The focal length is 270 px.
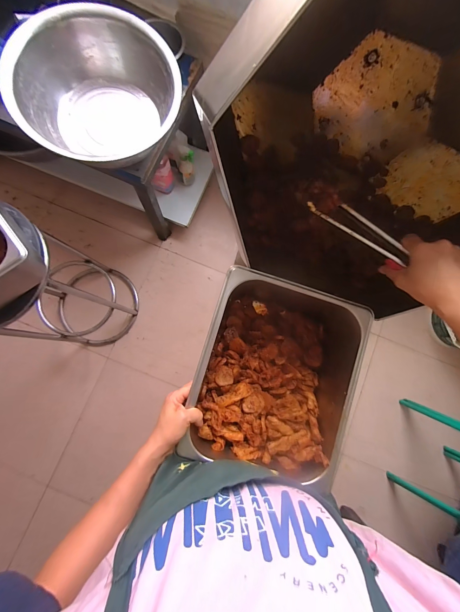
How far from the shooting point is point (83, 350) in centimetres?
124.3

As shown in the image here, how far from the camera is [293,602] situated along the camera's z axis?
0.17m

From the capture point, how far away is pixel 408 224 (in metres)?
0.61

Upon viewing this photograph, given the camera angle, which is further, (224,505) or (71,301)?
(71,301)

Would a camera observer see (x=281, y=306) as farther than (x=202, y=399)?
Yes

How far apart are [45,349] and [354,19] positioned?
150.4cm

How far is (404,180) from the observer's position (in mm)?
598

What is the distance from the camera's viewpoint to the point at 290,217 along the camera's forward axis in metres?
0.61

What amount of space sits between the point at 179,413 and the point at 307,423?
24.0 cm

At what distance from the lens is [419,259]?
36.4 cm

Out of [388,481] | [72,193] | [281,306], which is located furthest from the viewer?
[72,193]

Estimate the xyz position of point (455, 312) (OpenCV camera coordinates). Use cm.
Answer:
(27.5, 0.8, 33.0)

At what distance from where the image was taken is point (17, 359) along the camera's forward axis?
4.197ft

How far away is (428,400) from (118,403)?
54.46 inches

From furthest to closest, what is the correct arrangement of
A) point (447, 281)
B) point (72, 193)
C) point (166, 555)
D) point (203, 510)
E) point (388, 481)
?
point (72, 193) → point (388, 481) → point (447, 281) → point (203, 510) → point (166, 555)

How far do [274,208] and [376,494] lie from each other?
4.408 ft

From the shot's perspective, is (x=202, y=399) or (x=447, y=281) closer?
(x=447, y=281)

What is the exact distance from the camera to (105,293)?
4.580 feet

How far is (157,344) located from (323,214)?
105.5 centimetres

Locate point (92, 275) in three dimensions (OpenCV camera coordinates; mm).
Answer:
(-683, -151, 1343)

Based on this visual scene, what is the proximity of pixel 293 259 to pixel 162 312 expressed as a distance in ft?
2.84

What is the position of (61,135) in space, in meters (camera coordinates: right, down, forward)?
(-0.521, -0.527, 0.836)

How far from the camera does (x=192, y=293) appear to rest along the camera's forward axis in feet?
4.55
